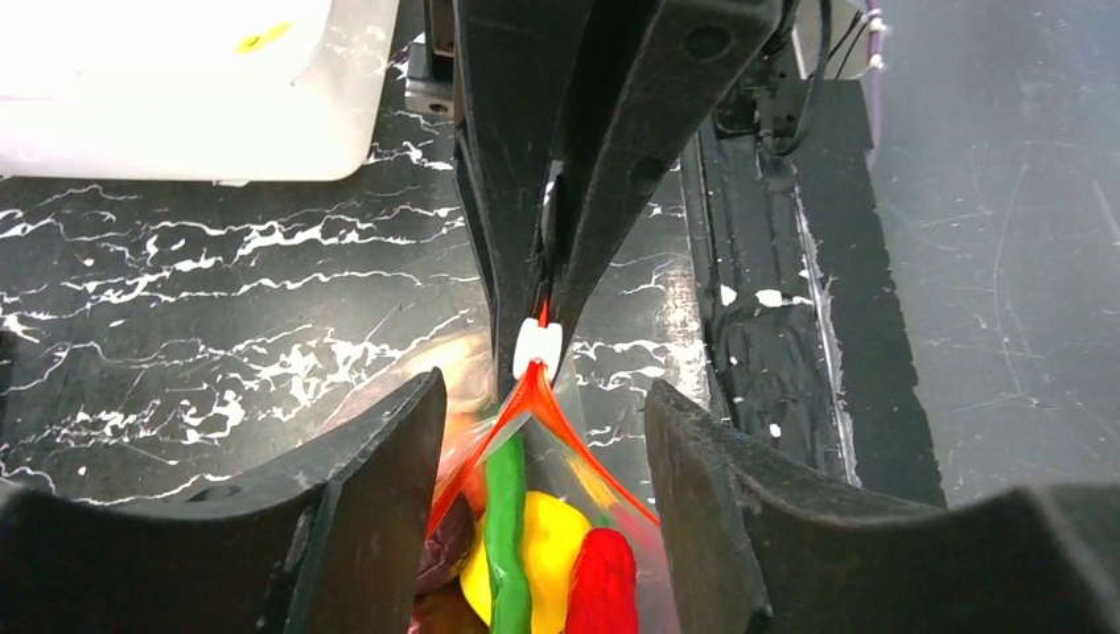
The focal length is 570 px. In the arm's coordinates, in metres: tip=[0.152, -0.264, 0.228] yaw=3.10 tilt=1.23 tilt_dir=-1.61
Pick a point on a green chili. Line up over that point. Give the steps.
Green chili: at (499, 560)
Where the gripper would land: (542, 394)
Gap right in the image: about -0.021 m
Gap up in the image: about -0.046 m
Image right, in the arm's axes = (cos(yaw), sin(yaw)) = (cos(3.10), sin(3.10)) = (-0.999, 0.042)
Image up, in the arm's axes = (-sin(yaw), cos(yaw)) = (-0.042, -0.999)
Move = gap right * image right + gap up * image up = -0.021 * (-0.999, 0.042) + (-0.046) * (-0.042, -0.999) = (0.023, 0.045) m
Target = tip + move = (0.152, -0.264) + (0.023, 0.045) = (0.175, -0.219) m
Distance to move = sqrt(0.023^2 + 0.045^2) = 0.051 m
Lined up before the move (within 0.02 m)? 0.051 >= 0.02, so no
